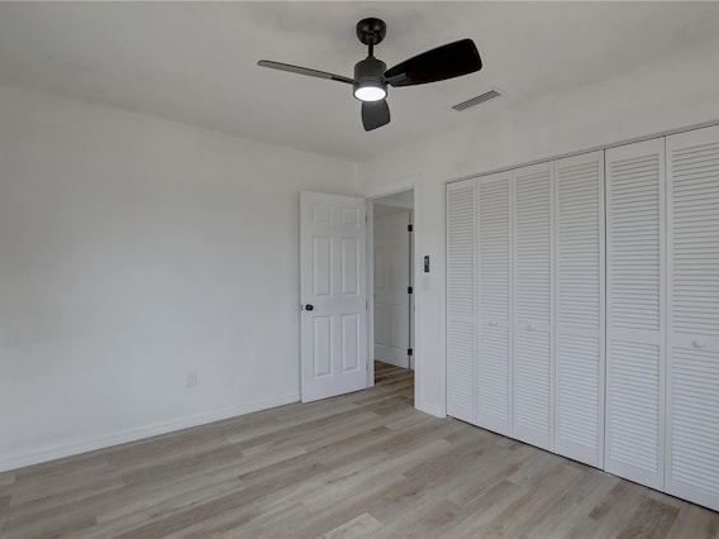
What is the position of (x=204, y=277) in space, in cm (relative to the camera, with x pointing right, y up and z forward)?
(-135, -7, 332)

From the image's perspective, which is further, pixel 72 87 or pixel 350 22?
pixel 72 87

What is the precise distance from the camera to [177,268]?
10.5ft

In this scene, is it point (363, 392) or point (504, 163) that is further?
point (363, 392)

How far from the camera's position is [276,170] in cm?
377

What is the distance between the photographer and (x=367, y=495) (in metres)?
2.27

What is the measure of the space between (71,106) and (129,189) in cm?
66

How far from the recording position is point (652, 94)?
229 cm

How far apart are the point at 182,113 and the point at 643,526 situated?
3.95 meters

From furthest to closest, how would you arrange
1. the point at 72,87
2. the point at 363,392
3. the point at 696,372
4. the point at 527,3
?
1. the point at 363,392
2. the point at 72,87
3. the point at 696,372
4. the point at 527,3

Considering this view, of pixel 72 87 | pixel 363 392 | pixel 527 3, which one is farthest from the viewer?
pixel 363 392

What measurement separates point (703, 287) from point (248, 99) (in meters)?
3.07

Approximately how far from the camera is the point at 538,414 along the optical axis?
2.86m

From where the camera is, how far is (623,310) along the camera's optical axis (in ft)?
8.00

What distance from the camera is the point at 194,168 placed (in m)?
3.27

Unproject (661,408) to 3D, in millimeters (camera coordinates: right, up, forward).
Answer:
(1780, -817, 2279)

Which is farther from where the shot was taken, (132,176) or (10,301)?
(132,176)

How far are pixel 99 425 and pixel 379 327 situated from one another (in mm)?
3563

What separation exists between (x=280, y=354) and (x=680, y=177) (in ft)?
11.0

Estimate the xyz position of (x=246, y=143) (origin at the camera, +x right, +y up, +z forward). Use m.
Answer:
(-1.06, 1.18, 3.57)

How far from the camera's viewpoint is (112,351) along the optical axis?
2887 mm

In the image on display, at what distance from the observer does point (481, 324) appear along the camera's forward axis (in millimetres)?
3208

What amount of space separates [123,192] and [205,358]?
1505 millimetres
